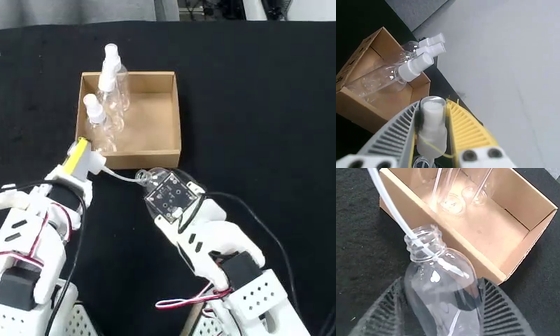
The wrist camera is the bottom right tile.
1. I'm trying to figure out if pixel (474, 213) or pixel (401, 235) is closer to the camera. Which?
pixel (401, 235)
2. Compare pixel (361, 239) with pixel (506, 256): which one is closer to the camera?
pixel (361, 239)
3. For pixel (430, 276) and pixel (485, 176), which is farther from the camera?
pixel (485, 176)
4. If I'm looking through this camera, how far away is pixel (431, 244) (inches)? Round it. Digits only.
5
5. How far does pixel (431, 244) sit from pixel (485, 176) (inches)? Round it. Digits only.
7
